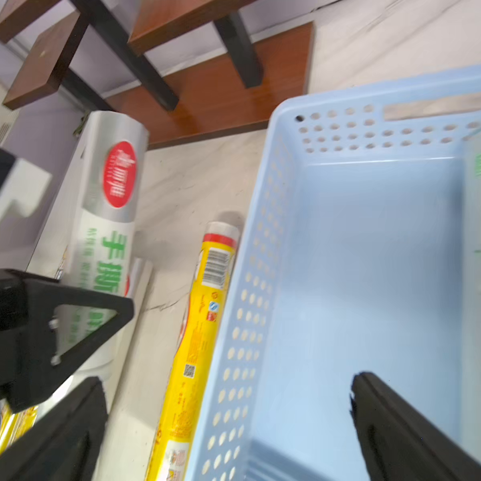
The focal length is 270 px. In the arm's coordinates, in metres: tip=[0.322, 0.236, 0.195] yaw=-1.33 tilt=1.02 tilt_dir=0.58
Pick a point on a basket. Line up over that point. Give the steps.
Basket: at (344, 293)
Where the gripper would land: (324, 386)
Error right in the picture ≈ 0.029 m
Error up in the picture ≈ 0.072 m
Picture right, in the arm's axes = (cos(yaw), sin(yaw)) = (cos(-1.33), sin(-1.33)) = (0.238, -0.971)
Picture up, in the arm's axes = (-sin(yaw), cos(yaw)) = (0.971, 0.238)
Move = error right × picture right + error up × picture up = 0.029 × (0.238, -0.971) + 0.072 × (0.971, 0.238) = (0.077, -0.011) m
New position = tip + move = (0.322, 0.236) + (0.077, -0.011) = (0.399, 0.225) m
Distance to move = √(0.077² + (-0.011)²) = 0.078 m
Already lined up (within 0.02 m)? 0.078 ≥ 0.02, so no
